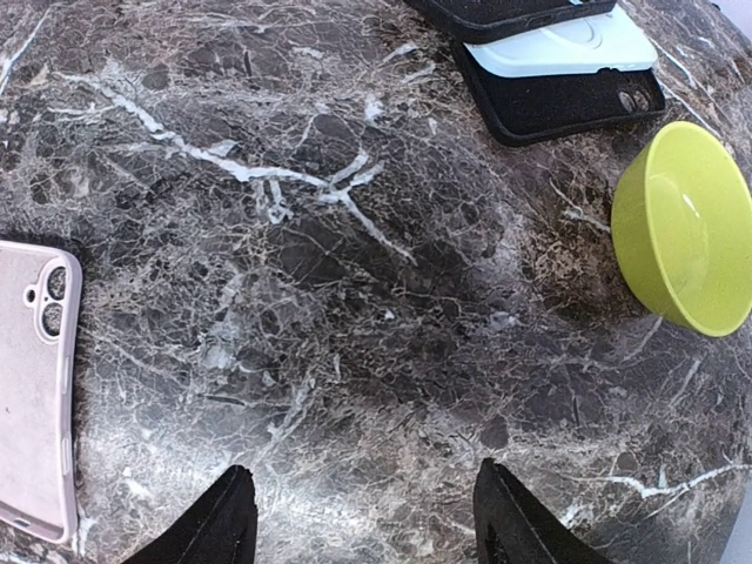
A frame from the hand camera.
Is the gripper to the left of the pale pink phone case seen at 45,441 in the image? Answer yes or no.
no
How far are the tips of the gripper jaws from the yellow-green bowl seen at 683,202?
~24.1 cm
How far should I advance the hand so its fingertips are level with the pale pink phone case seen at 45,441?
~3.5 cm
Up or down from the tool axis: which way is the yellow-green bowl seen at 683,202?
up
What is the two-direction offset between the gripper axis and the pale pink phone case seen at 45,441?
15.9 cm to the left, then 4.6 cm down
